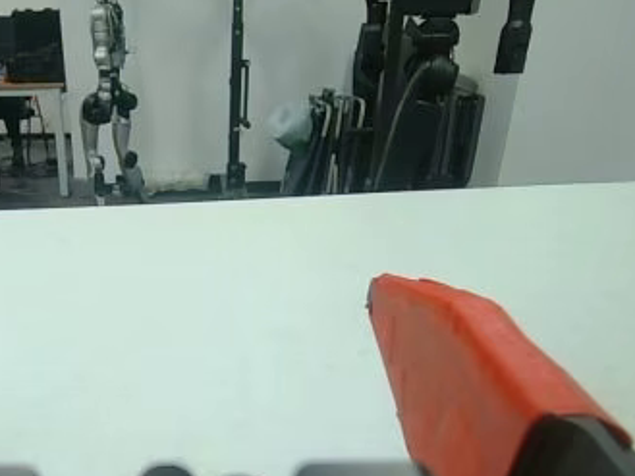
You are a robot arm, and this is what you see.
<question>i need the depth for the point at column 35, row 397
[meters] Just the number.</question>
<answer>0.263</answer>
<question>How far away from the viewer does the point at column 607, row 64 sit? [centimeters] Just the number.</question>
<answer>307.4</answer>
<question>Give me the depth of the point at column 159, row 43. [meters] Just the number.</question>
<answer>3.759</answer>
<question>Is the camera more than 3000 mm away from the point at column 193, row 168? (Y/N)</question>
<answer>Y</answer>
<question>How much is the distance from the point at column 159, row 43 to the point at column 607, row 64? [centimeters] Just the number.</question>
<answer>235.9</answer>
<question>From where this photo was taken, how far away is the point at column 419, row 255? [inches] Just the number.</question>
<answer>21.8</answer>
